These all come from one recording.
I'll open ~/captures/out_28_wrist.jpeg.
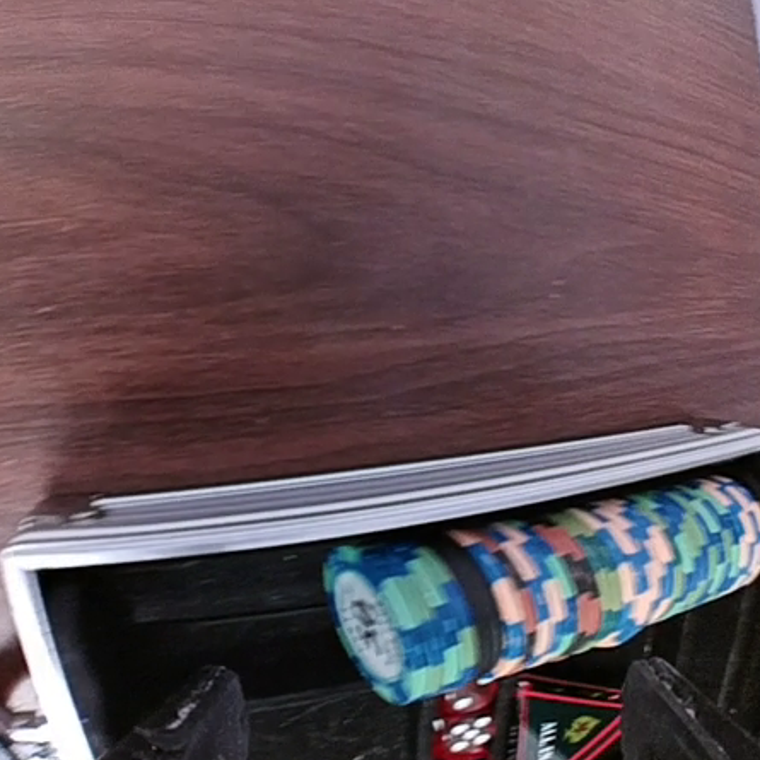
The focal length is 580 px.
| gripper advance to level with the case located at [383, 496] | 4 centimetres |
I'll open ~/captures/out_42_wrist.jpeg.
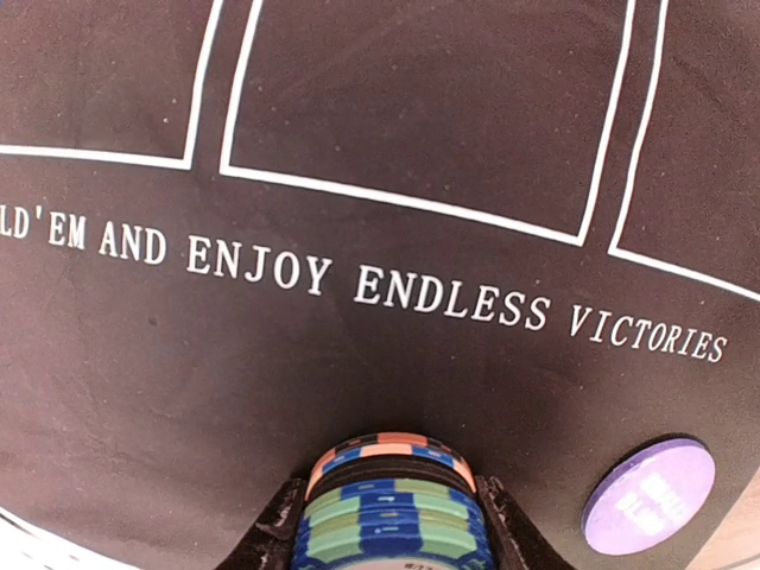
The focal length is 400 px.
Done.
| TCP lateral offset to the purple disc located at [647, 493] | 8 centimetres right |
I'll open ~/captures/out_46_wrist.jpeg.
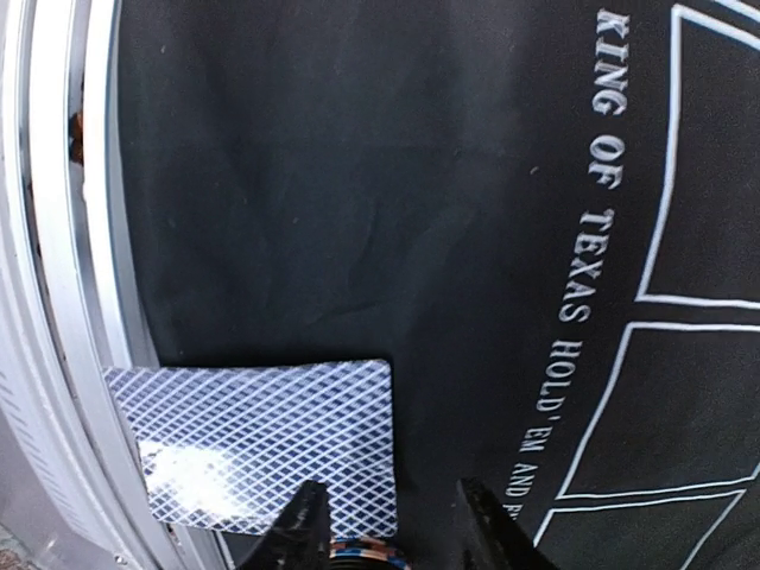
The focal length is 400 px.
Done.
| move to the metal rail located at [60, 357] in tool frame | 14 centimetres left, 1 centimetre up and 4 centimetres forward |
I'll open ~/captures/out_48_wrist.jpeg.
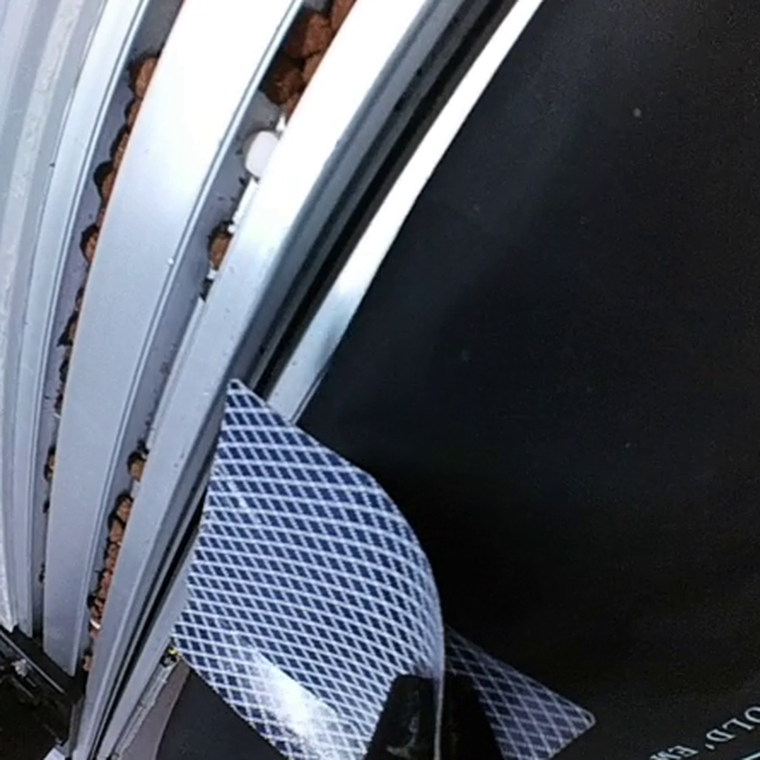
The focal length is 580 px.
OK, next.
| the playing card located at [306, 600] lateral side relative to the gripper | Left |
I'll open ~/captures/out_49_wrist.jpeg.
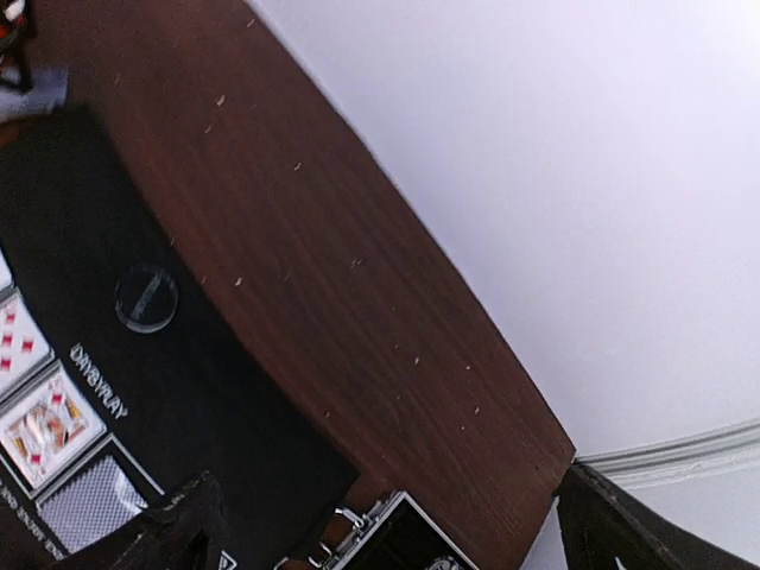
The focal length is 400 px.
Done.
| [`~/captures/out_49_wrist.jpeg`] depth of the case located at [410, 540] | 35 centimetres |
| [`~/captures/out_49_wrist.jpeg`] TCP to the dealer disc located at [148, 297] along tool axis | 23 centimetres |
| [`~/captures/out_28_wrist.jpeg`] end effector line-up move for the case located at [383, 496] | 1 centimetre left and 2 centimetres up |
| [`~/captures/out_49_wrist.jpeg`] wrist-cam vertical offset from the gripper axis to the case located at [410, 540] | 29 centimetres down |
